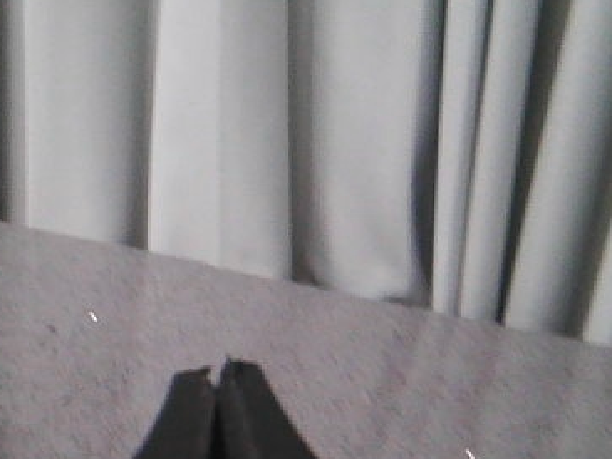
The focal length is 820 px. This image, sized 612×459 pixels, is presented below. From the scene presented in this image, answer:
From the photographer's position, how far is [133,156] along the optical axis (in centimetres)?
71.0

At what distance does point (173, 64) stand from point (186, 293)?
0.189 m

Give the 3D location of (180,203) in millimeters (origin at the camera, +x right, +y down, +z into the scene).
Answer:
(-107, -22, 690)

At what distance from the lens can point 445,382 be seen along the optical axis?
54.2 cm

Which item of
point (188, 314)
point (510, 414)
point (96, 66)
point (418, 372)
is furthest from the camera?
point (96, 66)

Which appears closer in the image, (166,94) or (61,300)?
(61,300)

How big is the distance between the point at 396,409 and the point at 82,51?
15.37 inches

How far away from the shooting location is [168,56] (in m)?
0.660

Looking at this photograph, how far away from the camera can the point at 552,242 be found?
643 mm

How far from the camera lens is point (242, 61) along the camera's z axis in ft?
2.072

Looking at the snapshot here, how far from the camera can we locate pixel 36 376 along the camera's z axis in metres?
0.484

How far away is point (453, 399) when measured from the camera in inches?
20.64

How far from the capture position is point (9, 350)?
1.662 feet

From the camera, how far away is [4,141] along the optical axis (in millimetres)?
737

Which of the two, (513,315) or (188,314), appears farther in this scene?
(513,315)

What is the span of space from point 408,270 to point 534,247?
0.103m

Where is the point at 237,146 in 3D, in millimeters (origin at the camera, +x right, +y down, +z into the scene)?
(-55, -67, 653)

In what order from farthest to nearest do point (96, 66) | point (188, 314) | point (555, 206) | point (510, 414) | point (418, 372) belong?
1. point (96, 66)
2. point (555, 206)
3. point (188, 314)
4. point (418, 372)
5. point (510, 414)

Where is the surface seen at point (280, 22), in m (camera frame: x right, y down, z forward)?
(-0.020, -0.161, 0.635)

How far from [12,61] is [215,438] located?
0.695 m

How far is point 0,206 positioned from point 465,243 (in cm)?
42.5

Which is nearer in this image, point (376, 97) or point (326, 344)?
point (326, 344)

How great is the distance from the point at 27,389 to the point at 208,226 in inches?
9.85
